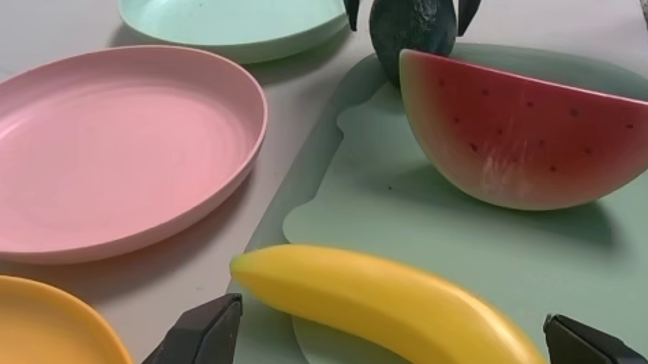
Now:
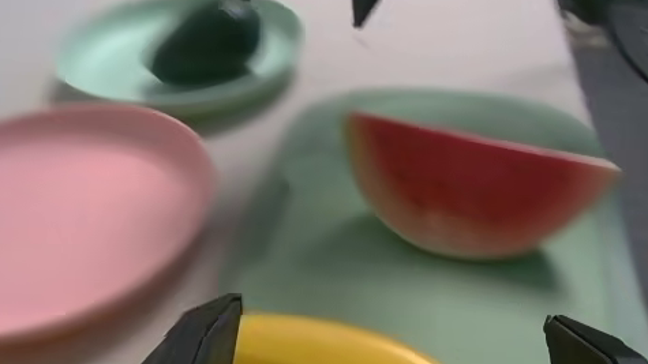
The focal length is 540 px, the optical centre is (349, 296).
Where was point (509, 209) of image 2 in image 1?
[571, 155]
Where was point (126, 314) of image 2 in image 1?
[177, 244]
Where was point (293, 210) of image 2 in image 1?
[347, 156]
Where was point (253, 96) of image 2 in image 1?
[312, 44]
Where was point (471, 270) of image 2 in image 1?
[525, 221]
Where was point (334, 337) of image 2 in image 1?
[384, 268]
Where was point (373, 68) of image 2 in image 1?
hidden
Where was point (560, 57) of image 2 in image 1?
[633, 16]
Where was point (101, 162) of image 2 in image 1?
[160, 102]
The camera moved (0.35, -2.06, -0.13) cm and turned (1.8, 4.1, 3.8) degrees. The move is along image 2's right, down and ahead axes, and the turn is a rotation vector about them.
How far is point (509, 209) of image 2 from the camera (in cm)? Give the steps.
Same point in image 1: (571, 155)
Lens distortion: small
With the camera's turn undone = (571, 155) rotated by (-1.8, -4.1, -3.8) degrees = (517, 164)
Disparity in y = 164 - 209 = -45 px
Pixels from centre = 164 - 296 = -132 px
Depth = (focal length * move down - pixels from centre * move ahead) / disparity = (540 * (-2.06) - (-132) * (-0.13)) / (-45) = (-1112.4 - 17.16) / (-45) = -1129.56 / (-45) = 25.1 cm
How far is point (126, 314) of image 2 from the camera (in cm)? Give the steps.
Same point in image 1: (177, 244)
Lens distortion: small
With the camera's turn undone = (177, 244) rotated by (-1.8, -4.1, -3.8) degrees = (131, 273)
Disparity in y = 273 - 314 = -41 px
Pixels from centre = 273 - 296 = -23 px
Depth = (focal length * move down - pixels from centre * move ahead) / disparity = (540 * (-2.06) - (-23) * (-0.13)) / (-41) = (-1112.4 - 2.99) / (-41) = -1115.39 / (-41) = 27.2 cm
